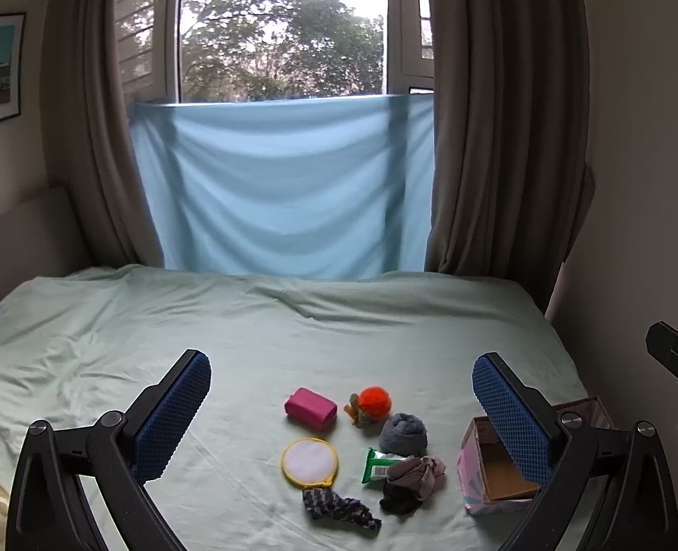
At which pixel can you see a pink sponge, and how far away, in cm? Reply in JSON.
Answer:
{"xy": [310, 407], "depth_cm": 59.7}

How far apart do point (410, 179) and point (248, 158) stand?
0.593 m

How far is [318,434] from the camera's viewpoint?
0.587 m

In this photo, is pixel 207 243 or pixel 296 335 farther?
pixel 207 243

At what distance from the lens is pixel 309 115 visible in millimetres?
982

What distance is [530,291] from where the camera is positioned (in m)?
1.021

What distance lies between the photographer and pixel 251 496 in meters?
0.447

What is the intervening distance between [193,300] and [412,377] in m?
0.749

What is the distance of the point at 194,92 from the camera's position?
1054 mm

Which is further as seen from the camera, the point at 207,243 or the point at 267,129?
the point at 207,243

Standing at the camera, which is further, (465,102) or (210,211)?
(210,211)

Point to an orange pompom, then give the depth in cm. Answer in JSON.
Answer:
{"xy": [374, 403], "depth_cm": 57.2}

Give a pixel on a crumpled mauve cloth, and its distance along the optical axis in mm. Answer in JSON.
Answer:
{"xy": [417, 474], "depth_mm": 424}

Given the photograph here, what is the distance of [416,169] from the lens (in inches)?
40.48

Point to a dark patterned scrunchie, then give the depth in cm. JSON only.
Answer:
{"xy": [341, 505], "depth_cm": 39.4}

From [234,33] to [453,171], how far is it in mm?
1051

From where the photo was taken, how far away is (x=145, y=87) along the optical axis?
3.341 feet

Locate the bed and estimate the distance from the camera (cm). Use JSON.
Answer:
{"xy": [90, 340], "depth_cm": 75.0}

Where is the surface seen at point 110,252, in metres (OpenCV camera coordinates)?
(-0.975, -0.096, 1.060)

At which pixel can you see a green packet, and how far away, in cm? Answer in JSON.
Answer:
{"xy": [377, 464], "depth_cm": 47.4}

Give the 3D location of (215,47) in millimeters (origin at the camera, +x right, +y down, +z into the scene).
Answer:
(-524, -960, 974)

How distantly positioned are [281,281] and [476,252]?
0.666 m

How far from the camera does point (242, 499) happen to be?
0.439 metres
